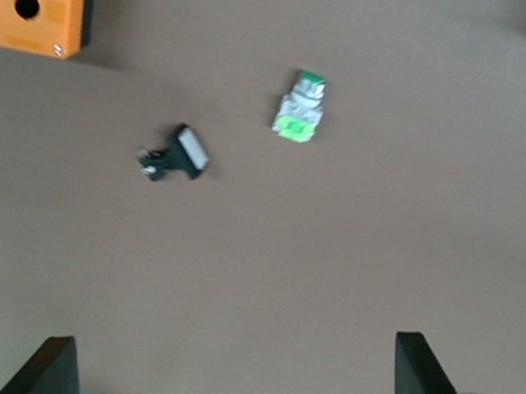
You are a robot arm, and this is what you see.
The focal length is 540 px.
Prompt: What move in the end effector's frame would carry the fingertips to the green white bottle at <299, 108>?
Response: Right: 1.3 in, then up: 2.5 in, then forward: 14.1 in.

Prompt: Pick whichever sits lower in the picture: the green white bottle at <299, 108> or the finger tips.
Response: The finger tips.

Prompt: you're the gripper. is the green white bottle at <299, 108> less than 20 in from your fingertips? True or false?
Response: True.

